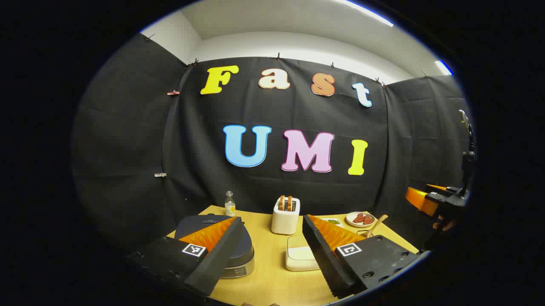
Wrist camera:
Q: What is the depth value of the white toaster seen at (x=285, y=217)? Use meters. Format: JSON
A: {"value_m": 0.559}
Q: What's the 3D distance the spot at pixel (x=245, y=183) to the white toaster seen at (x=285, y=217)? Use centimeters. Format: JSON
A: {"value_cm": 39.9}
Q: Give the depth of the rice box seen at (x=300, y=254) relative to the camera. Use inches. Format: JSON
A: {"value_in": 15.0}
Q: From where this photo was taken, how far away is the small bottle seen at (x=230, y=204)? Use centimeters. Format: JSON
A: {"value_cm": 70.8}
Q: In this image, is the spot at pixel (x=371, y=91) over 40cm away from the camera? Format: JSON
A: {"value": true}
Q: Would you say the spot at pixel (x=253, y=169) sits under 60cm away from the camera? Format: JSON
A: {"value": false}
